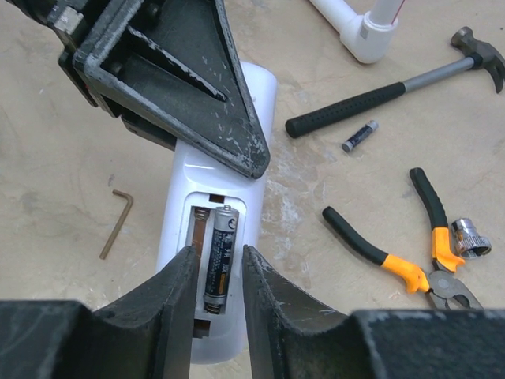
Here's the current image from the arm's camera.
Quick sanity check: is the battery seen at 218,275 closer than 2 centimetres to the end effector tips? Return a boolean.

True

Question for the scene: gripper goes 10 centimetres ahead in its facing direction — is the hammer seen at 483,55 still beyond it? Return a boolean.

True

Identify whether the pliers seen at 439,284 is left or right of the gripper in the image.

Right.

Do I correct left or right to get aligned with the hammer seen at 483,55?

Right.

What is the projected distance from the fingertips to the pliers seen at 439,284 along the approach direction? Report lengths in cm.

4.4 centimetres.

